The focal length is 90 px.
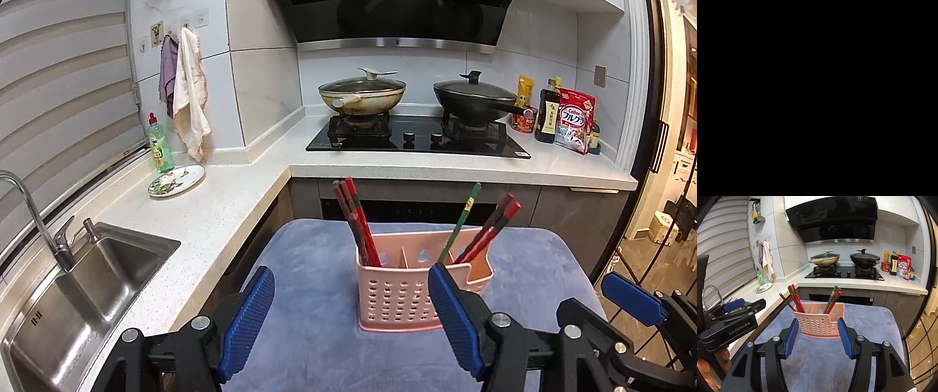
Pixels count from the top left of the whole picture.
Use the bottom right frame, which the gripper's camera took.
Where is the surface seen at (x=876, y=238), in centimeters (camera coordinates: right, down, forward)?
(73.2, -73.9, 82.9)

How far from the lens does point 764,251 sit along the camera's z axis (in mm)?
737

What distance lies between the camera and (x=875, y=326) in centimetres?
37.9

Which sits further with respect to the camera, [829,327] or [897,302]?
[897,302]

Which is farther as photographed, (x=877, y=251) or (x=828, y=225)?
(x=877, y=251)

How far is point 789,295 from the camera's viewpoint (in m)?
0.744

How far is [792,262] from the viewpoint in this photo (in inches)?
38.13

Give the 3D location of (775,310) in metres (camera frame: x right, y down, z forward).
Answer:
(-0.294, 0.092, 0.595)

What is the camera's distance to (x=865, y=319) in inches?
16.99

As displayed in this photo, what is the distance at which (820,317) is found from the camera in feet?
1.030

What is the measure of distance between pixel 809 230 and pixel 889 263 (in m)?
1.037

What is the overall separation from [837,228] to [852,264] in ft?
1.641

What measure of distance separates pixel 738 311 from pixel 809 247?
52.01 inches

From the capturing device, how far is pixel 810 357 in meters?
0.305

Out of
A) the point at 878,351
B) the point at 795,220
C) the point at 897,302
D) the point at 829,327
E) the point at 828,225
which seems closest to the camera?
the point at 878,351

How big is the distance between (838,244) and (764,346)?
1.264 metres

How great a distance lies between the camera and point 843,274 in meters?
0.868
